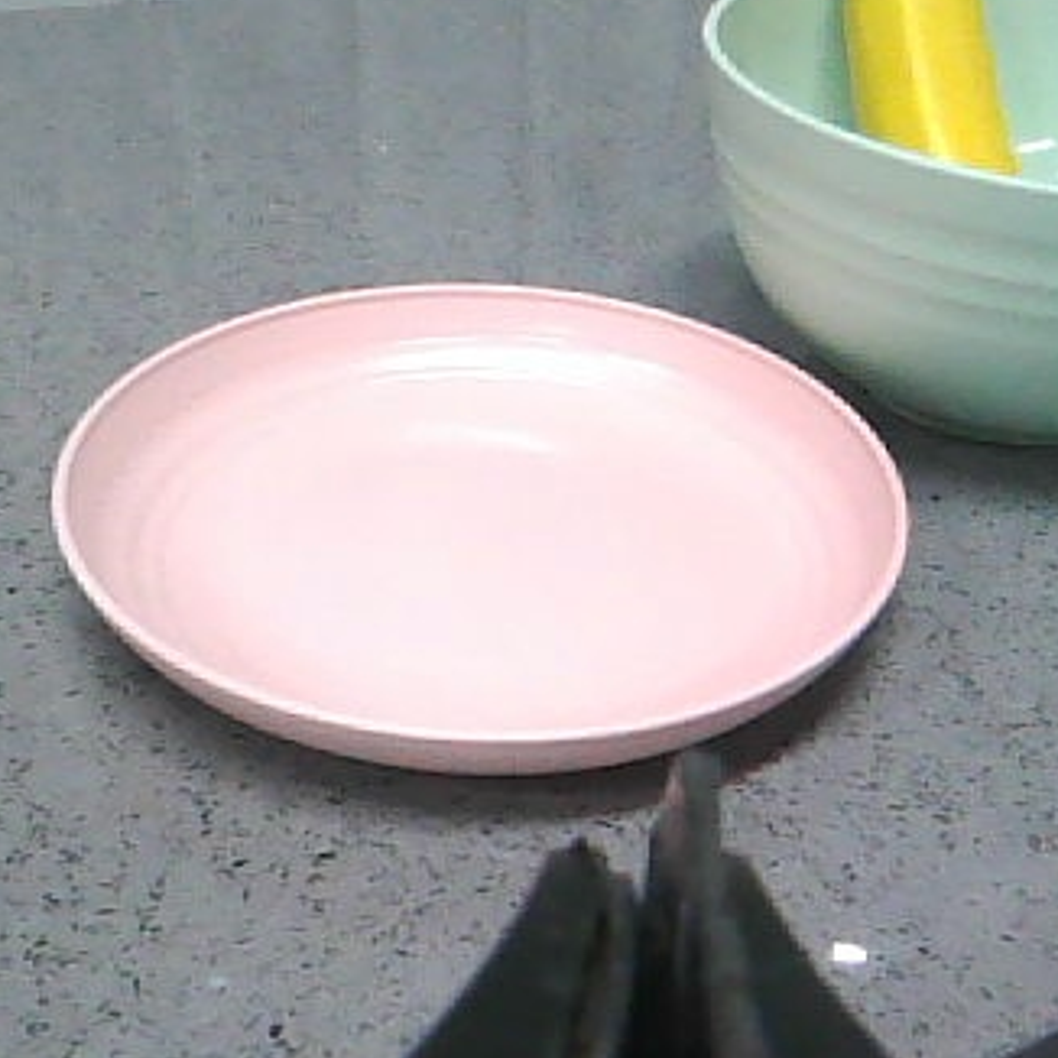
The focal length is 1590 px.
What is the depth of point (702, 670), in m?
0.352
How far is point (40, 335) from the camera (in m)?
0.467
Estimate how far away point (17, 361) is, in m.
0.453
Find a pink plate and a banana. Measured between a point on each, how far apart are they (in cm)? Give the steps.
Pink plate: pixel (423, 527), depth ≈ 39.3 cm
Banana: pixel (923, 66), depth ≈ 47.3 cm
Gap in the image plane ≈ 19.5 cm
Depth gap = 47.3 - 39.3 = 8.0 cm
Total distance = √(gap in the image plane² + depth gap²) = √(19.5² + 8.0²) = 21.1 cm
